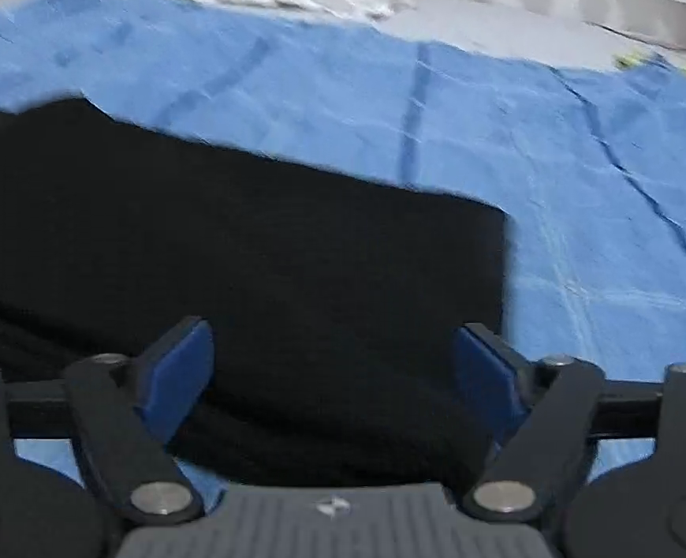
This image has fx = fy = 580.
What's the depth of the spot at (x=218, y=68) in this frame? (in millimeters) The depth is 615 mm.
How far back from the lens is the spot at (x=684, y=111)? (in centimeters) Approximately 63.5 cm.
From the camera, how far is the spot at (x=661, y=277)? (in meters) It's roughly 0.334 m from the lens.
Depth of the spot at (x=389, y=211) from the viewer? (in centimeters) Roughly 35.4 cm.
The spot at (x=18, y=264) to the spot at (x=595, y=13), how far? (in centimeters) About 179.1 cm apart.
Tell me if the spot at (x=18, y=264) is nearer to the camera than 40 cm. Yes
